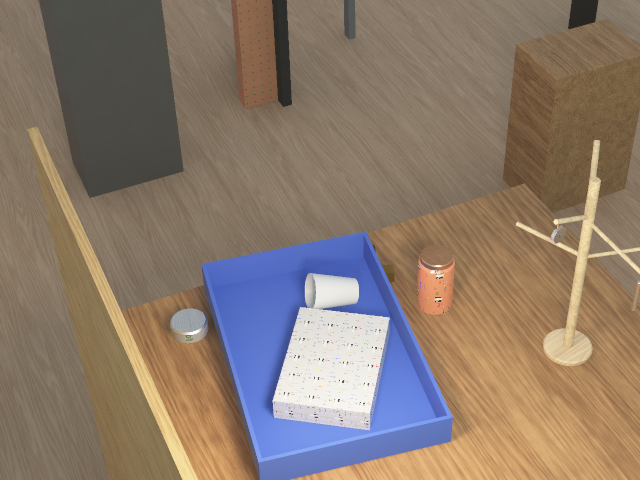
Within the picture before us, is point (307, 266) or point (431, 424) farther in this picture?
point (307, 266)

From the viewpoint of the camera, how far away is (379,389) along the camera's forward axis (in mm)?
2462

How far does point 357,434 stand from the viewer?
2.370 meters

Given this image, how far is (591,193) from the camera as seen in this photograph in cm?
224.4

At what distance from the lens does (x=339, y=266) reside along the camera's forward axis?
9.058ft

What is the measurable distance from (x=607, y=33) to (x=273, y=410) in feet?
6.911

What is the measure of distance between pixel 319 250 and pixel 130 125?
61.85 inches

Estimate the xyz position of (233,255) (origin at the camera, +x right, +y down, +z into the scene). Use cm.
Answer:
(-29.7, 5.3, 394.6)

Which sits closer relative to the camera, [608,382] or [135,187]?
[608,382]

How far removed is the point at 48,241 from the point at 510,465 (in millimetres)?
2222

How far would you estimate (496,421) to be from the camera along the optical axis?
2394mm

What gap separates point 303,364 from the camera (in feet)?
8.030

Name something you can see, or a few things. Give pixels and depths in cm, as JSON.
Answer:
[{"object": "can", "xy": [189, 326], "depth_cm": 257.9}, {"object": "cup", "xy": [330, 291], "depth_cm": 256.9}]

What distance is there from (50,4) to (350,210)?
1247 millimetres

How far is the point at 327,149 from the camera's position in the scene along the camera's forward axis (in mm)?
4394

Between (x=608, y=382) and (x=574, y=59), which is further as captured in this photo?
(x=574, y=59)

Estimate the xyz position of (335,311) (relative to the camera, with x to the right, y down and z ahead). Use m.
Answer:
(0.035, 0.160, 2.566)

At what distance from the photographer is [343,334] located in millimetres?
2512
